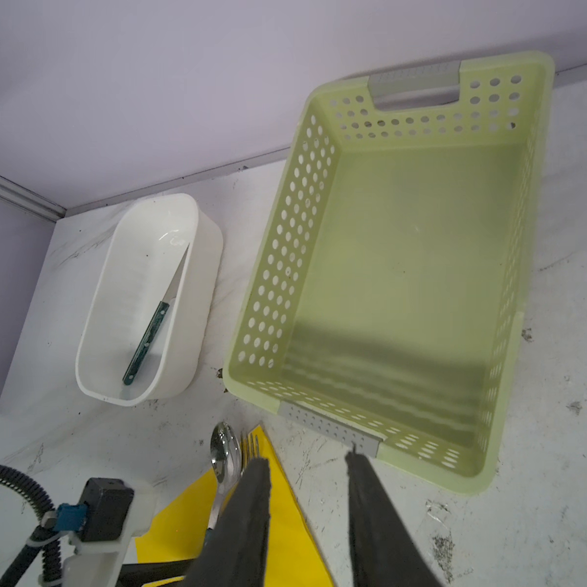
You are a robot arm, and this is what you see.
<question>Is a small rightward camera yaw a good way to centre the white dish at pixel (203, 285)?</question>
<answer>No</answer>
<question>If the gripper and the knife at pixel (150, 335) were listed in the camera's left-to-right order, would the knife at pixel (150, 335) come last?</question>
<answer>No</answer>
